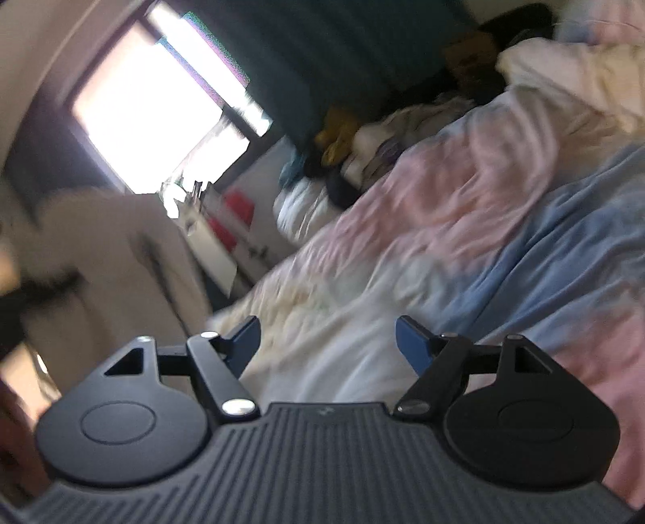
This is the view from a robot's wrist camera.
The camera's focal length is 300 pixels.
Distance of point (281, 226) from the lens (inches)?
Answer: 50.3
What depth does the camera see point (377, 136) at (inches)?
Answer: 41.9
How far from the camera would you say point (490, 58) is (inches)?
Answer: 43.3
